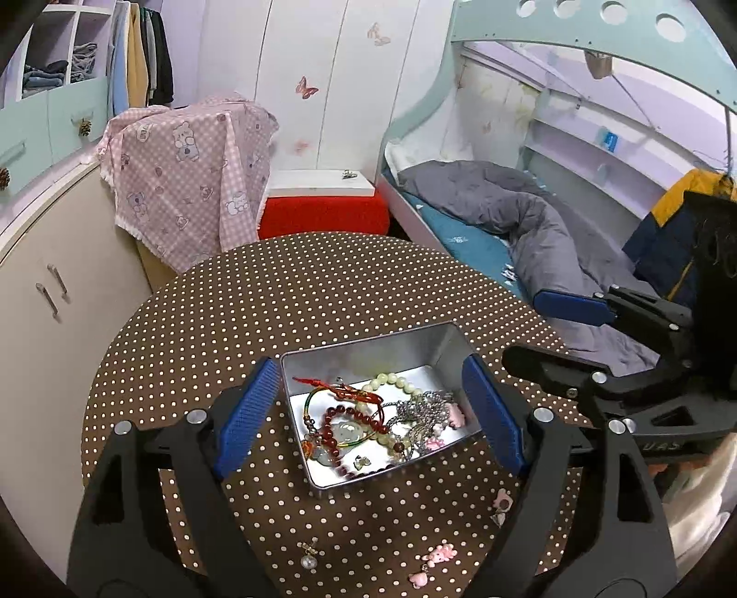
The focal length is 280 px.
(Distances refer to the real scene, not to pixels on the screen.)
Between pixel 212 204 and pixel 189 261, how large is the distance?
9.47 inches

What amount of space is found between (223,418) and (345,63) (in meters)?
1.66

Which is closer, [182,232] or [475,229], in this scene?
[182,232]

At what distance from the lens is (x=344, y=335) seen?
11.30 inches

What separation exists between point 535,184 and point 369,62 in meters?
1.21

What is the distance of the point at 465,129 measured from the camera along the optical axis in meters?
1.61

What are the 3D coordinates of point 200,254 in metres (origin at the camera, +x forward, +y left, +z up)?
(0.883, 0.602, 0.108)

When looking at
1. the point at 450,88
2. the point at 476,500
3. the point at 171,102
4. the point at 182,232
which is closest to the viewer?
the point at 476,500

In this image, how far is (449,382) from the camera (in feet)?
0.80

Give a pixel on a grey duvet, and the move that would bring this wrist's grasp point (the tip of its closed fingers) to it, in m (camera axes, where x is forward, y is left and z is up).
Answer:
[529, 221], offset (0.858, -0.639, 0.287)

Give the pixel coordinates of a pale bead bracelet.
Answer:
(396, 382)

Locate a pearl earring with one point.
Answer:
(307,554)

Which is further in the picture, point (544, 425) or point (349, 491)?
point (349, 491)

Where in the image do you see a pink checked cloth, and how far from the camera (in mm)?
(184, 175), 719 mm

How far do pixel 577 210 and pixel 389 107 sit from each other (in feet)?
4.48

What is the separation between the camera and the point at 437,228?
1150mm

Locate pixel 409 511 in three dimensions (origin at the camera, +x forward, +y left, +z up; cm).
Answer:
(16.1, -3.0, -16.9)

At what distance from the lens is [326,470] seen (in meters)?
0.18

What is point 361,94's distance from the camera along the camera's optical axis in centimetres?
133.1

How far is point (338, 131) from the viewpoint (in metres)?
1.45

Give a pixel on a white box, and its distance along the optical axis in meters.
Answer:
[311, 182], 1.395 meters

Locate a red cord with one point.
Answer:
[340,391]

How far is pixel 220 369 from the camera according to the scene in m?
0.23
